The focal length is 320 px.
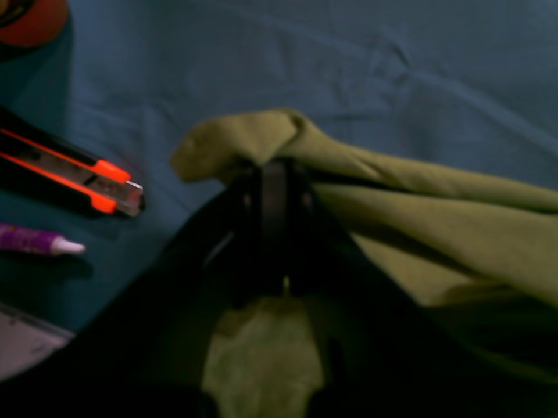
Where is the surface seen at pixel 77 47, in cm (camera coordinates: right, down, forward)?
(-14.5, -11.7, 22.3)

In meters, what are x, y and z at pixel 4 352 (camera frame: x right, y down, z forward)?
(-0.175, 0.091, 0.192)

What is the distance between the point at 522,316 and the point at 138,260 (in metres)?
0.240

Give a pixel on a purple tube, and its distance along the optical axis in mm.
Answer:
(17, 240), 201 mm

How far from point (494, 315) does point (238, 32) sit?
9.61 inches

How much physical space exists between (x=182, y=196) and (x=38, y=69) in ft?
0.471

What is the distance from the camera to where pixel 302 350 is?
0.624 feet

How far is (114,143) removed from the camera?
0.217m

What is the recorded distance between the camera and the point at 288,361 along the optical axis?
0.190 metres

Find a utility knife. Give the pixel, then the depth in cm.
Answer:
[38, 159], 20.0 cm

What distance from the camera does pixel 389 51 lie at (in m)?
0.215

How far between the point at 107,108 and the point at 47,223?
9.0cm

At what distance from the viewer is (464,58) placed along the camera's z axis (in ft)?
0.701

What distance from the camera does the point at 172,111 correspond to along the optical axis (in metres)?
0.218

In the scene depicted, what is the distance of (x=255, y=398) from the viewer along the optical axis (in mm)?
188

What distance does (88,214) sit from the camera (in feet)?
0.698
